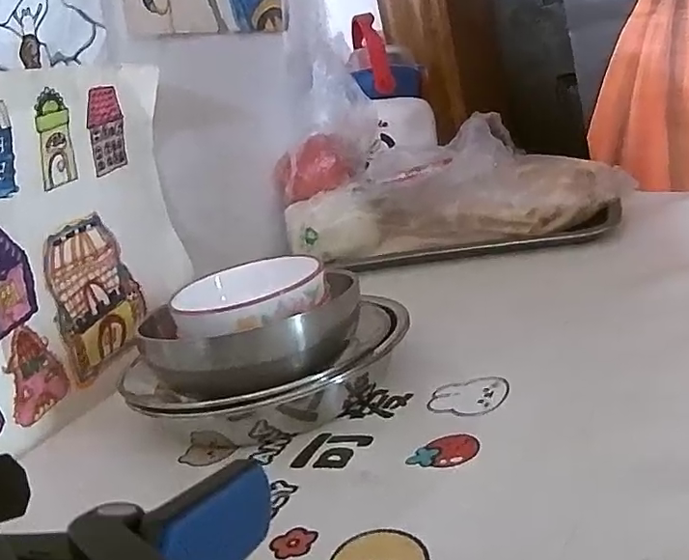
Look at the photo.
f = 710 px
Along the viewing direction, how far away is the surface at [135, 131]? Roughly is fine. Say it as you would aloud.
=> Twenty-one inches
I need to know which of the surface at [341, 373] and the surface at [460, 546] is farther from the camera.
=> The surface at [341, 373]
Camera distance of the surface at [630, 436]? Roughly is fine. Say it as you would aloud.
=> Eleven inches
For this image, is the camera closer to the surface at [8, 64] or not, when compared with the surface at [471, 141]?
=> Yes
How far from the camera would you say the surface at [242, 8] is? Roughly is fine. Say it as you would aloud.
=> Twenty-six inches
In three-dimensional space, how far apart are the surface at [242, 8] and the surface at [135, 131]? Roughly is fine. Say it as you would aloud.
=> Eight inches
